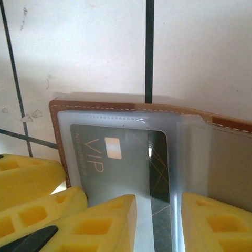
the card at (x=118, y=168) side-to-side offset relative to the gripper (cm): left by 2
the card at (x=118, y=168) offset from fingertips along pointing direction (cm): 2
